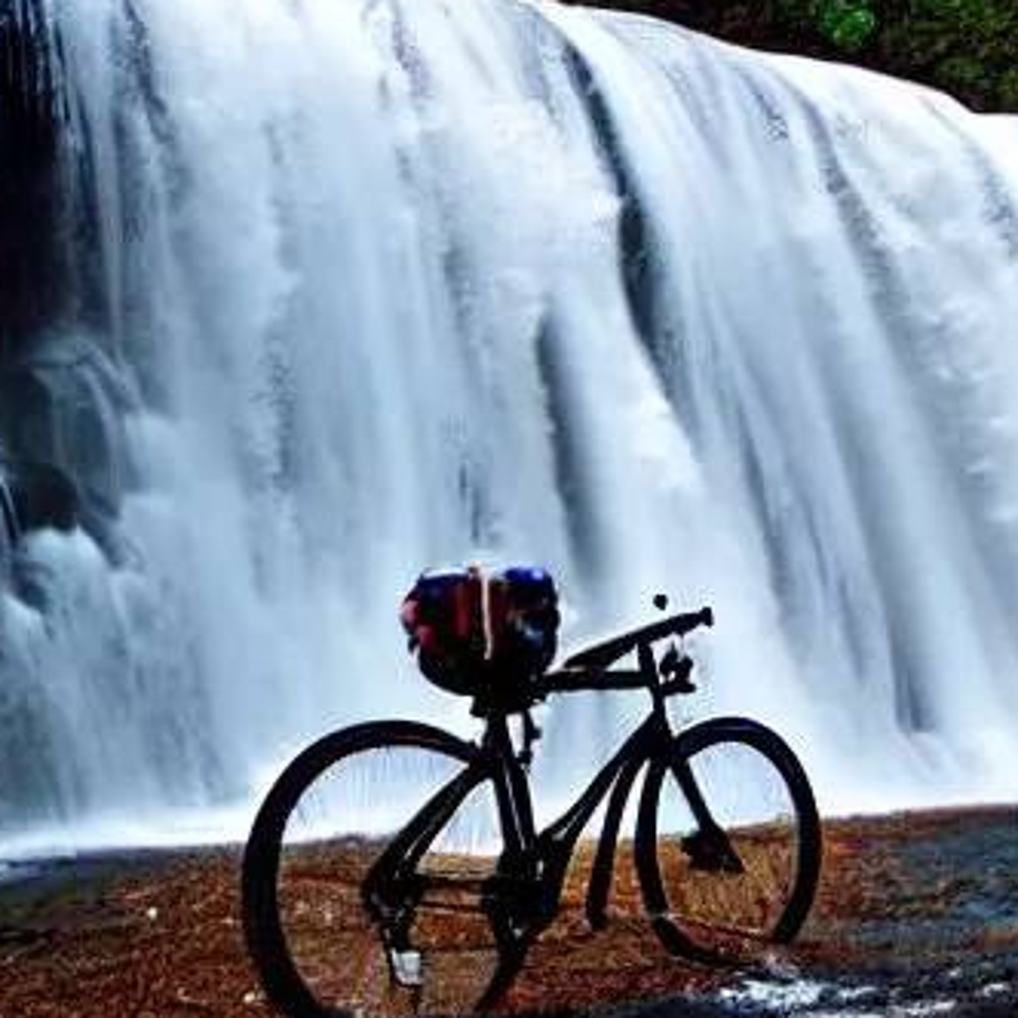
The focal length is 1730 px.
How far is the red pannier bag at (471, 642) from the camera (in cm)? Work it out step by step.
Endpoints: (400, 620), (560, 620)
Physical size ≈ 26.2 cm
Apparent size = 560 − 400 = 160 px
Depth = focal length × physical size ÷ apparent size = 1730 × 26.2 ÷ 160 = 283.3 cm
